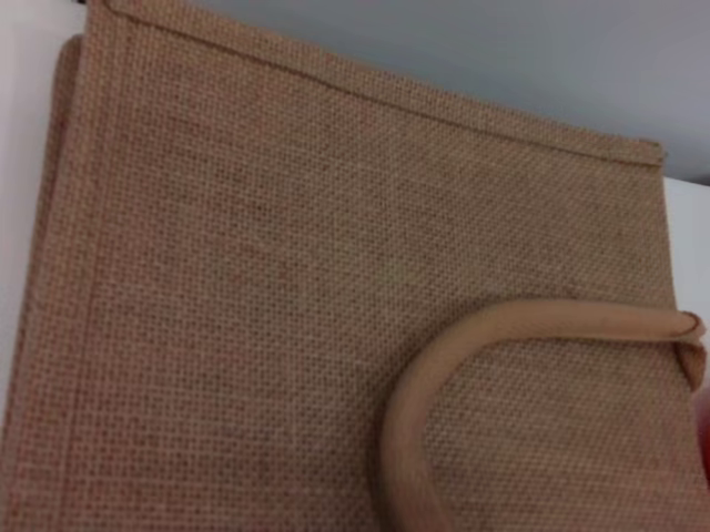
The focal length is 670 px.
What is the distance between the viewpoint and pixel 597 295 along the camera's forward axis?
0.295m

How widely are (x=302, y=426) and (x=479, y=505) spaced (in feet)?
0.226

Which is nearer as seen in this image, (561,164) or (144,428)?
(144,428)

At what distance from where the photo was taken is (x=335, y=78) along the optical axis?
27.7cm

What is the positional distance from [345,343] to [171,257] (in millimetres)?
66

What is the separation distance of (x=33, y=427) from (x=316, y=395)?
8.5 cm

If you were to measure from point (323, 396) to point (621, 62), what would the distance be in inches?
9.36

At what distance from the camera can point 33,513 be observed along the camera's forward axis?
0.179 m

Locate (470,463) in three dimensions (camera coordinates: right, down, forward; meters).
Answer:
(0.043, 0.069, 0.239)

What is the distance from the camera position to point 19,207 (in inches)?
8.53

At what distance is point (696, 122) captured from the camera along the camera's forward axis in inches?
15.12

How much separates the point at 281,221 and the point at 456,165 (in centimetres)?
8.8

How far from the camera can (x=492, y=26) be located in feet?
1.047

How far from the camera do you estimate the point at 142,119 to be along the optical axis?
23.7cm

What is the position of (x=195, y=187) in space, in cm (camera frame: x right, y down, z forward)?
(-5.3, -2.8, 23.6)

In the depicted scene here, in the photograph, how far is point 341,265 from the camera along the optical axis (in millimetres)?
247

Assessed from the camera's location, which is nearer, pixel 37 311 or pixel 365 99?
pixel 37 311

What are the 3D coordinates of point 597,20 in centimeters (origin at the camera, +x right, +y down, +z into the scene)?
(11.8, -11.7, 32.2)

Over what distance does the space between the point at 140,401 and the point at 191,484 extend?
2.9 cm

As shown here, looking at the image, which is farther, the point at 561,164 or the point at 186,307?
the point at 561,164

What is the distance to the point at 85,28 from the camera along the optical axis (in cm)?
24.3
